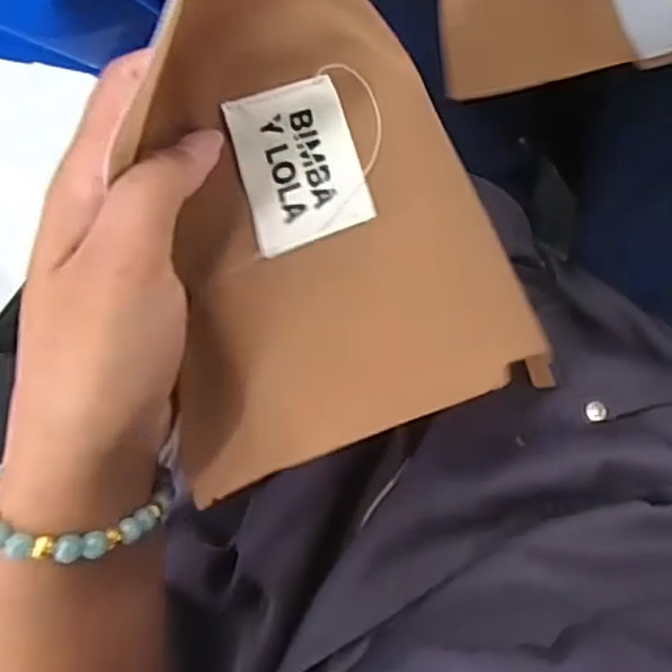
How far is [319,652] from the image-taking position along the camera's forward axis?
13.19 inches

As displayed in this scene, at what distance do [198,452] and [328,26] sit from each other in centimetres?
15.7

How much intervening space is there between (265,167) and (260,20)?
2.06 inches

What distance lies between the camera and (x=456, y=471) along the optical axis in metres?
0.324

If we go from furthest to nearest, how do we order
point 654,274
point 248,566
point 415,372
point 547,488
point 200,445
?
point 654,274 → point 248,566 → point 547,488 → point 200,445 → point 415,372

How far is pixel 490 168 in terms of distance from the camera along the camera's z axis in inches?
16.20

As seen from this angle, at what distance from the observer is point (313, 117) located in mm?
271

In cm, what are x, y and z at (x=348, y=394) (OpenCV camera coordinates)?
(0.5, 1.8, 25.3)

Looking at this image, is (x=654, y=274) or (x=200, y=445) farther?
(x=654, y=274)

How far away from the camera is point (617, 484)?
11.71 inches

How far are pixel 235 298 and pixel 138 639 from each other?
0.395ft

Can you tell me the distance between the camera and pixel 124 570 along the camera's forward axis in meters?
0.267

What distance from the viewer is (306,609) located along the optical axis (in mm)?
344

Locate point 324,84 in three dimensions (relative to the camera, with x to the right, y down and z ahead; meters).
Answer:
(-0.004, -0.091, 0.269)

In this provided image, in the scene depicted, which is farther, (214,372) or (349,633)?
(349,633)

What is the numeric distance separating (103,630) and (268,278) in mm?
125

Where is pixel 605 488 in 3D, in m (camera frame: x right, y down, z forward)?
(0.106, 0.059, 0.299)

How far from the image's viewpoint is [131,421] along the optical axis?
237 millimetres

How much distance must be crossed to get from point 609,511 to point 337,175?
0.543 ft

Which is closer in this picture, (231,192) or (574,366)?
(231,192)

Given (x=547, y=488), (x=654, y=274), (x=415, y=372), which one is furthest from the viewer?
(x=654, y=274)

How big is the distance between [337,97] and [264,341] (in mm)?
91

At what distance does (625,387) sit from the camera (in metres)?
0.328
